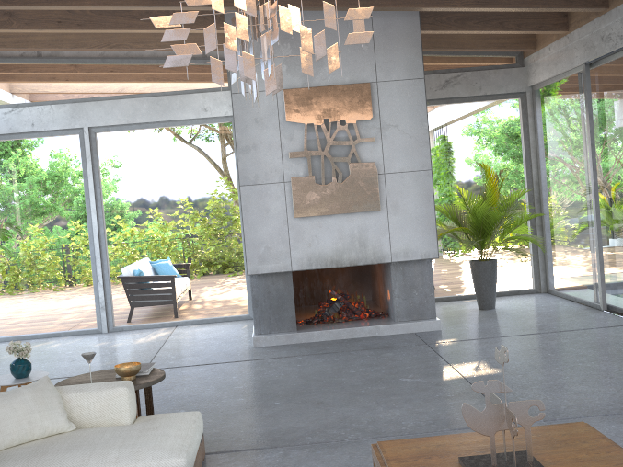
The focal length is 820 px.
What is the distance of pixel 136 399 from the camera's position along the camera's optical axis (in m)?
5.15

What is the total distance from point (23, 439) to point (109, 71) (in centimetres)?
698

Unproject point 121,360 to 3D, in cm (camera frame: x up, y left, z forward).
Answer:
(-133, 198, 849)

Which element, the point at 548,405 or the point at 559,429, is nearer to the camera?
the point at 559,429

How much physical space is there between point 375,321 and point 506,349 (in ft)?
19.0

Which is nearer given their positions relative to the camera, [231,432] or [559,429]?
[559,429]

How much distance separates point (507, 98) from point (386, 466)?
808 centimetres

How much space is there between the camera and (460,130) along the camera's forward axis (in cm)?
1082

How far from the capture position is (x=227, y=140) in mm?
10655

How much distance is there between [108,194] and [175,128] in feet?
4.03

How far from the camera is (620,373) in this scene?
6.20 m

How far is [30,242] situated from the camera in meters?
10.6

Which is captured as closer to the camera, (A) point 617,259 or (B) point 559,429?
(B) point 559,429

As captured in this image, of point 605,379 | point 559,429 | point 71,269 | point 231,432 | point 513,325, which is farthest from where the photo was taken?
point 71,269

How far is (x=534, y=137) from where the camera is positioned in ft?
35.5

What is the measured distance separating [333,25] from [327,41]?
562cm

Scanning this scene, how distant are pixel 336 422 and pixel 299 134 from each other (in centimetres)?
384

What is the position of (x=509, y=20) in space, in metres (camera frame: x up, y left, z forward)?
(2.38, -2.21, 9.10)

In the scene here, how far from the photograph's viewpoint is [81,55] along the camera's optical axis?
10526mm

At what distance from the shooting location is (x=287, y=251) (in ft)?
28.2

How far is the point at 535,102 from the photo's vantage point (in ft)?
35.1

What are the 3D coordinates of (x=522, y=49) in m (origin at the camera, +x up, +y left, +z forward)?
(2.31, -2.64, 10.23)

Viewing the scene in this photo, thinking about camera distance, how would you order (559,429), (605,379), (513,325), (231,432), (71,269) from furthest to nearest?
(71,269) > (513,325) > (605,379) > (231,432) > (559,429)
